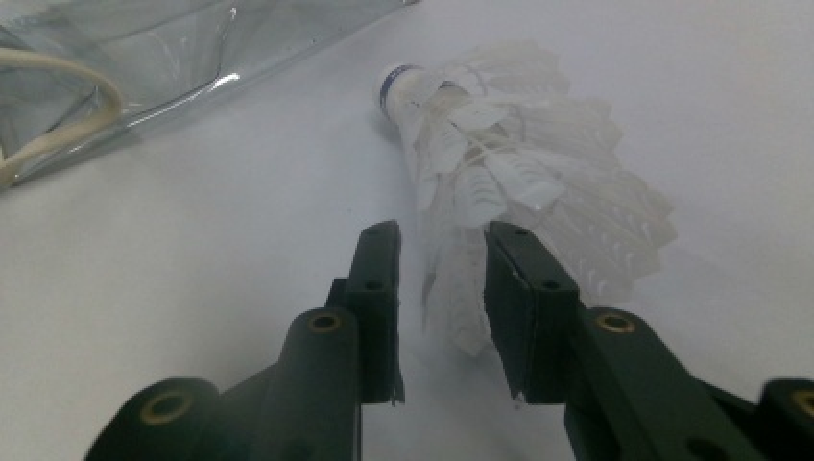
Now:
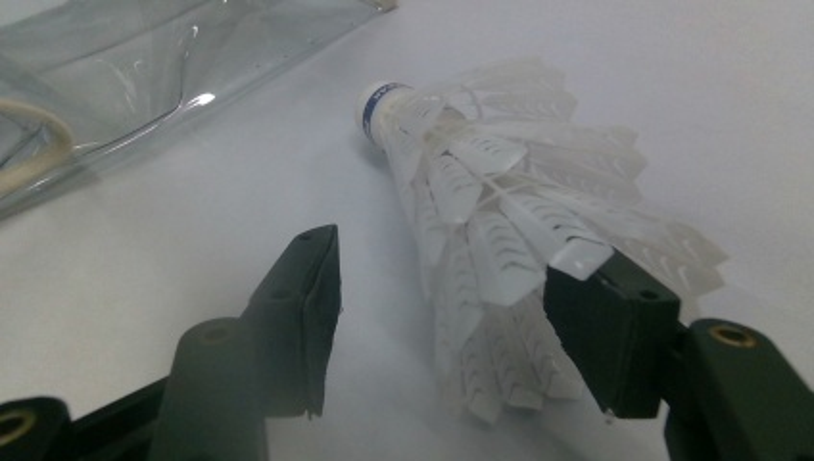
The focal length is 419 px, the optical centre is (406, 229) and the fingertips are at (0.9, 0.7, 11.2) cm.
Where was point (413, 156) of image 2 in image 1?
[417, 122]
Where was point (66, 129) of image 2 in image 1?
[117, 94]
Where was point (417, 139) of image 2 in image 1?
[422, 108]
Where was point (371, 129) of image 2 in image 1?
[387, 106]
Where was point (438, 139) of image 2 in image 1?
[441, 110]
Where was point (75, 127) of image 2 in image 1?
[125, 93]
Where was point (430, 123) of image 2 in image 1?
[433, 93]
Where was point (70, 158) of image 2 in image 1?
[117, 120]
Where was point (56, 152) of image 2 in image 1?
[107, 114]
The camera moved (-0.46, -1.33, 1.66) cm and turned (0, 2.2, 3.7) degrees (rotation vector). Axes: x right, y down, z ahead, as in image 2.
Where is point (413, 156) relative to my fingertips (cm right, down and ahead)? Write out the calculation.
Match in image 1: (417, 122)
Lens distortion: small
Without the rotation = (417, 122) rotated by (0, -2.2, -3.7) degrees = (394, 122)
Disparity in y = 122 - 156 = -34 px
Pixels from centre = 122 - 229 = -107 px
Depth = (focal length * move down - pixels from centre * move ahead) / disparity = (419 * (-1.33) - (-107) * 1.66) / (-34) = (-557.27 - (-177.62)) / (-34) = -379.65 / (-34) = 11.2 cm
Right of the camera = (x - centre x) * depth / focal length = (413 - 406) * 11.2 / 419 = 0.2 cm
Down from the camera = (y - centre y) * depth / focal length = (156 - 229) * 11.2 / 419 = -2.0 cm
Offset = (right, down, depth) - fingertips = (0.2, -2.0, 11.2) - (0.9, 0.7, 11.2) = (-0.7, -2.7, 0.0) cm
Between the fingers? no
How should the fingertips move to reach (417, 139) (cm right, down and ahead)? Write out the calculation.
Match in image 1: (422, 108)
Lens distortion: small
Without the rotation = (422, 108) rotated by (0, -2.2, -3.7) degrees = (398, 108)
Disparity in y = 108 - 139 = -31 px
Pixels from centre = 108 - 229 = -121 px
Depth = (focal length * move down - pixels from centre * move ahead) / disparity = (419 * (-1.33) - (-121) * 1.66) / (-31) = (-557.27 - (-200.86)) / (-31) = -356.41 / (-31) = 11.5 cm
Right of the camera = (x - centre x) * depth / focal length = (417 - 406) * 11.5 / 419 = 0.3 cm
Down from the camera = (y - centre y) * depth / focal length = (139 - 229) * 11.5 / 419 = -2.5 cm
Offset = (right, down, depth) - fingertips = (0.3, -2.5, 11.5) - (0.9, 0.7, 11.2) = (-0.6, -3.2, 0.3) cm
Between the fingers? no
